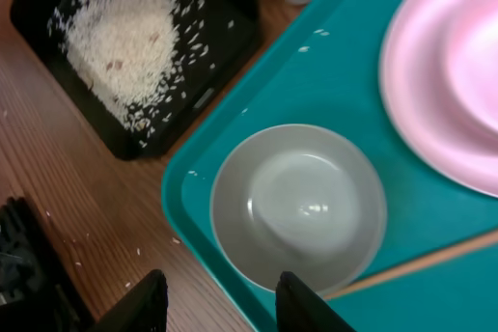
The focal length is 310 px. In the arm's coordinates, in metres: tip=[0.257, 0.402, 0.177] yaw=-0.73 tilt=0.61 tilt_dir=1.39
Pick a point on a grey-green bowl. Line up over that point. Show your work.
Grey-green bowl: at (298, 208)
Where the gripper would land: (294, 231)
Gap right in the image ≈ 0.004 m
Gap up in the image ≈ 0.018 m
Image right, in the arm's axes = (cos(yaw), sin(yaw)) = (cos(-0.73), sin(-0.73)) = (0.745, -0.667)
Image up, in the arm's axes = (-sin(yaw), cos(yaw)) = (0.667, 0.745)
Move = gap right * image right + gap up * image up = 0.004 * (0.745, -0.667) + 0.018 * (0.667, 0.745) = (0.015, 0.011) m
Target = tip + move = (0.257, 0.402) + (0.015, 0.011) = (0.272, 0.413) m
Length of the move = sqrt(0.015^2 + 0.011^2) = 0.019 m
Lined up already (within 0.02 m)? 0.019 < 0.02, so yes
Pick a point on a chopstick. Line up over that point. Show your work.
Chopstick: at (455, 248)
Where the gripper would land: (294, 231)
Gap right in the image ≈ 0.113 m
Gap up in the image ≈ -0.008 m
Image right, in the arm's axes = (cos(yaw), sin(yaw)) = (cos(-0.73), sin(-0.73)) = (0.745, -0.667)
Image up, in the arm's axes = (-sin(yaw), cos(yaw)) = (0.667, 0.745)
Move = gap right * image right + gap up * image up = 0.113 * (0.745, -0.667) + (-0.008) * (0.667, 0.745) = (0.079, -0.081) m
Target = tip + move = (0.257, 0.402) + (0.079, -0.081) = (0.336, 0.321) m
Length of the move = sqrt(0.079^2 + (-0.081)^2) = 0.113 m
Lined up already (within 0.02 m)? 0.113 >= 0.02, so no
